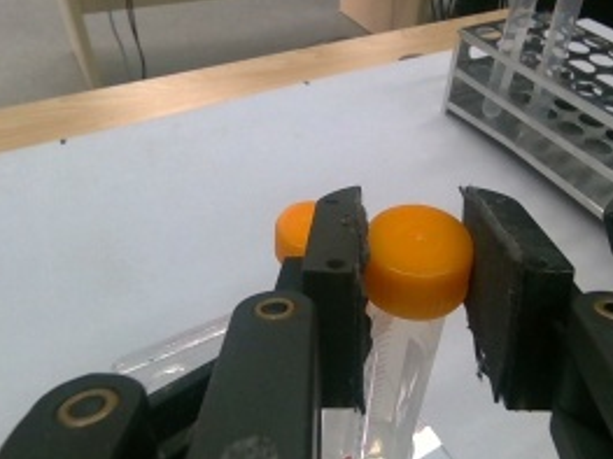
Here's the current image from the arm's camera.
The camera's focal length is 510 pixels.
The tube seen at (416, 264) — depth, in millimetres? 92
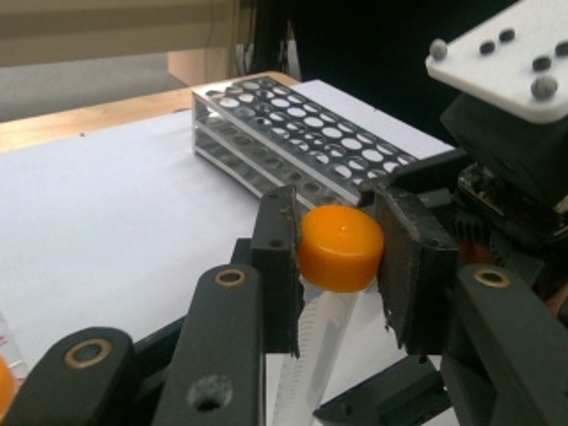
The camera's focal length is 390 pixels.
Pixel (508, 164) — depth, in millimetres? 127
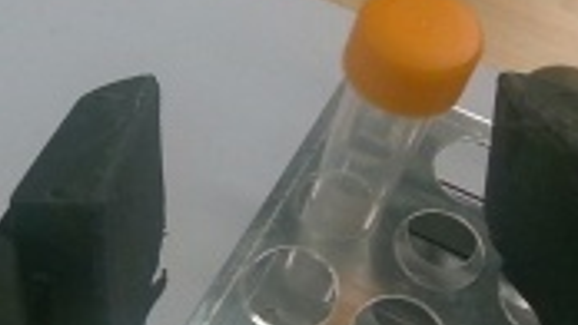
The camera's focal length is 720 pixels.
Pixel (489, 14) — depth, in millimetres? 337
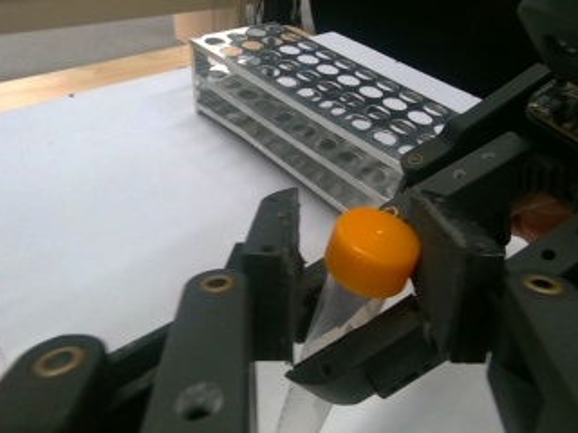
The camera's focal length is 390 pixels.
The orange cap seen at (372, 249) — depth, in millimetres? 80
